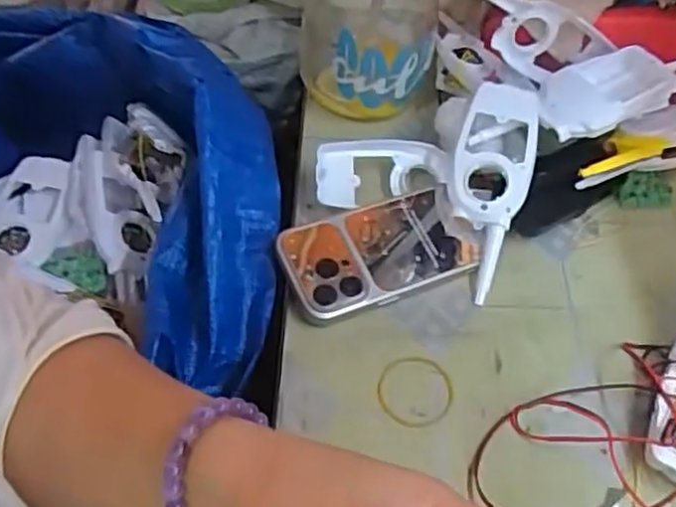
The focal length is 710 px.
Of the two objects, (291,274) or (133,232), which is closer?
(291,274)

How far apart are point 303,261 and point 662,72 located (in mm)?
323

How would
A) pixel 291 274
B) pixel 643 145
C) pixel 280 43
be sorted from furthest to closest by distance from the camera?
pixel 280 43, pixel 643 145, pixel 291 274

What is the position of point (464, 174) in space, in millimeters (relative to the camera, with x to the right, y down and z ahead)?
(91, -57, 505)

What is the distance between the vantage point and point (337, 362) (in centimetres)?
46.4

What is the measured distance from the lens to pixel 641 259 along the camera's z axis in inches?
20.63

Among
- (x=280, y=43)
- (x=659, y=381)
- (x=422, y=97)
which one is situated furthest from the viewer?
(x=280, y=43)

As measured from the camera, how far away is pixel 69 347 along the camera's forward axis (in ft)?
1.203

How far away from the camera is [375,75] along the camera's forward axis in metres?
0.568

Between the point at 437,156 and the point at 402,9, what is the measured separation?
21.1 centimetres

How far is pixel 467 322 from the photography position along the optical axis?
1.585ft

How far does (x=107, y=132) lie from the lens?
631 millimetres

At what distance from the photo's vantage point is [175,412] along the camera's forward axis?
0.334m

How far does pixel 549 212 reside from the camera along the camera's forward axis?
1.736 ft

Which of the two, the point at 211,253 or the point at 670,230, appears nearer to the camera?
the point at 211,253

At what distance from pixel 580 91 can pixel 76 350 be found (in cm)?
40.0

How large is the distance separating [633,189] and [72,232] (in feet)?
1.479

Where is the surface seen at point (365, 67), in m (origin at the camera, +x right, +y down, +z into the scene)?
(0.022, -0.149, 0.568)

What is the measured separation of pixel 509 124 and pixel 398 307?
16.3cm

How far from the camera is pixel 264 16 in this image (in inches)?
29.89

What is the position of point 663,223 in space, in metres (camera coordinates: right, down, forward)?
(0.256, -0.024, 0.545)

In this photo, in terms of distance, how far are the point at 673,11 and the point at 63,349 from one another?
19.88 inches

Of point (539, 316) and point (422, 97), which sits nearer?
point (539, 316)
